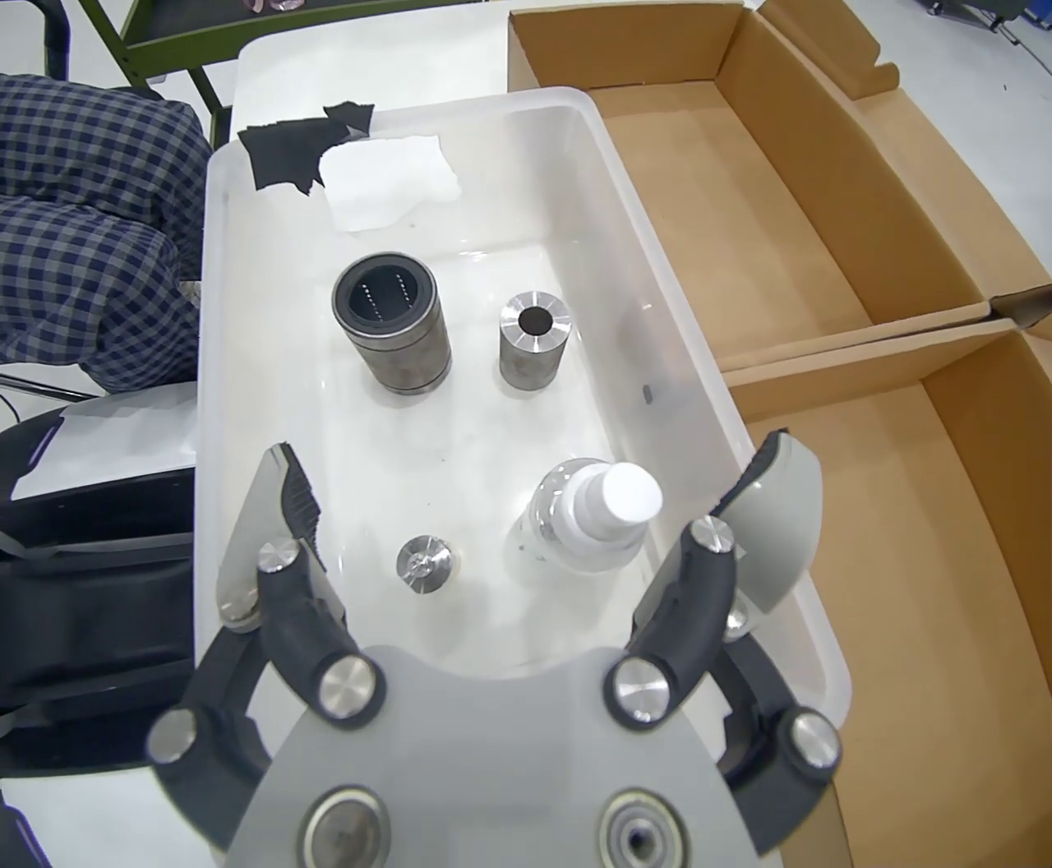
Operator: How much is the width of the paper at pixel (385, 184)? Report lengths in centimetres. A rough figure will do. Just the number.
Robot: 5
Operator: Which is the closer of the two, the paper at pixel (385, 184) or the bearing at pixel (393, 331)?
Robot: bearing
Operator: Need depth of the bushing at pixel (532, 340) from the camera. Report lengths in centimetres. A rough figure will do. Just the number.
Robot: 21
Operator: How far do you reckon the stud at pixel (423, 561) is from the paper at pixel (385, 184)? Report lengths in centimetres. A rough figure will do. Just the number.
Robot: 21
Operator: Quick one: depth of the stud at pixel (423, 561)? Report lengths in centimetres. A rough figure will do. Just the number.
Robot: 17
